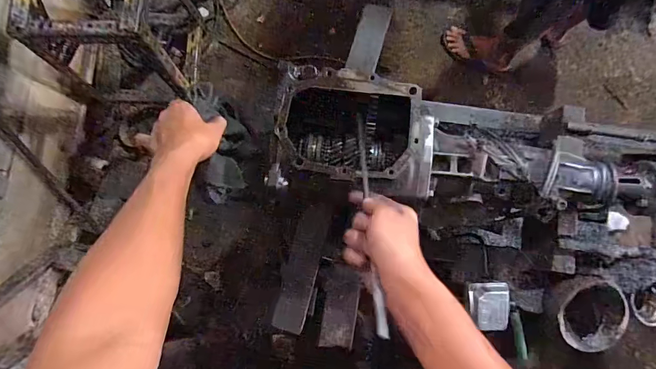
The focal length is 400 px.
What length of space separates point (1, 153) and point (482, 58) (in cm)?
156.3

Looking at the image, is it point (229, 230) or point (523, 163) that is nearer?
point (523, 163)

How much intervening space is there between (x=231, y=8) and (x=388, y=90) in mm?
1235

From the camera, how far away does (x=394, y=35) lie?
1.47 m

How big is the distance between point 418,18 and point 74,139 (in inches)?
49.64

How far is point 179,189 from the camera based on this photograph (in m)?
0.42

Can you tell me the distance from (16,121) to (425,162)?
1.14 m

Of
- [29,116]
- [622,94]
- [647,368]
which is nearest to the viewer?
[29,116]

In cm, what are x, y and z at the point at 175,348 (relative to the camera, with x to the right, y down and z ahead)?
(-50.0, 54.6, 132.3)

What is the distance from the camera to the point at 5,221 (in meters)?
1.11

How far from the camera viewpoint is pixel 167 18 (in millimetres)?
1461

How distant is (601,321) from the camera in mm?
668

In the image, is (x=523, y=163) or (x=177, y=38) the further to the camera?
(x=177, y=38)

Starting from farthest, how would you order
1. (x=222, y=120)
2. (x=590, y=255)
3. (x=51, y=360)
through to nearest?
(x=590, y=255) → (x=222, y=120) → (x=51, y=360)

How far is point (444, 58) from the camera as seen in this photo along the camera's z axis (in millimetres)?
1510

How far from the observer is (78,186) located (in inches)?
56.24

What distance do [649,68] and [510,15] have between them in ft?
2.00

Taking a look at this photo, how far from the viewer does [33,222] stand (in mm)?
1207

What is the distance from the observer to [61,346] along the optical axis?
26.8 cm

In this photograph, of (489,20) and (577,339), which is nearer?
(577,339)

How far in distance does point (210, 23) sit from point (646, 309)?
1.49 m

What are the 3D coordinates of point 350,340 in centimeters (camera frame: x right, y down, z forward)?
(6.8, 44.8, 111.6)

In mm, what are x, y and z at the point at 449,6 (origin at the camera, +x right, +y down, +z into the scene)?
(453, -659, 1462)
